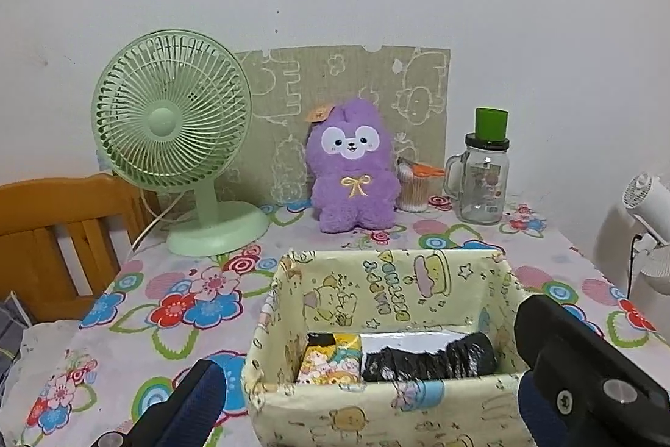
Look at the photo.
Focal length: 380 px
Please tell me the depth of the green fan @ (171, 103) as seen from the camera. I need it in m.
0.36 meters

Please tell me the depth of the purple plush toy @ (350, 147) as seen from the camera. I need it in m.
0.55 meters

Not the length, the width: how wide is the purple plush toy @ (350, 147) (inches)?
5 inches

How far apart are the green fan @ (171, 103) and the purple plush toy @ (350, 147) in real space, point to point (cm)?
28 centimeters

